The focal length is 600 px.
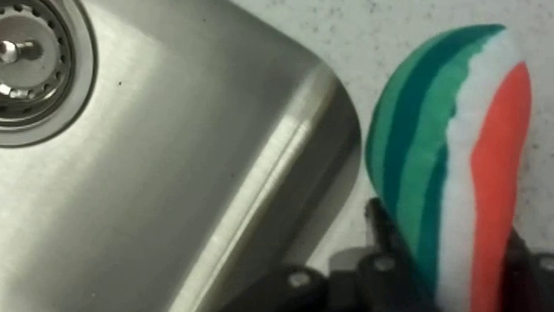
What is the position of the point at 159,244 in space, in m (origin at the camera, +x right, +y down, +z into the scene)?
(-0.074, 0.056, 0.385)

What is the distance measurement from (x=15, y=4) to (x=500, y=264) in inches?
13.57

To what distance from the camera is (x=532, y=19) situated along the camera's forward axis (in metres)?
0.194

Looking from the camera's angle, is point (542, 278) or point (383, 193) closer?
point (542, 278)

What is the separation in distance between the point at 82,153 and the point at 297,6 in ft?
0.755

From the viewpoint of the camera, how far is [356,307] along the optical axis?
0.391 ft

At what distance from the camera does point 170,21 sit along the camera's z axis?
0.353m

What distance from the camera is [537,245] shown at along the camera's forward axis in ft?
0.699

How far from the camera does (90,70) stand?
374 mm

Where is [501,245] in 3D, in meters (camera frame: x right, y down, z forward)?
(0.052, 0.021, 0.134)

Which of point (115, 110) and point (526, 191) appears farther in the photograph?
point (115, 110)

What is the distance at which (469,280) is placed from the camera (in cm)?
13.2

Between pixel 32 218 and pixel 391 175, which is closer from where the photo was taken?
pixel 391 175

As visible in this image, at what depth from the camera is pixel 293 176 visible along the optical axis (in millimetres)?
345

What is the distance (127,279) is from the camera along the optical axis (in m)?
0.392

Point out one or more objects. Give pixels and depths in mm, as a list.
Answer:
- toy (448, 153): 135 mm
- sink (187, 136): 374 mm

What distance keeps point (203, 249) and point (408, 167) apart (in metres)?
0.253

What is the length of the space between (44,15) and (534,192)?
30.9cm
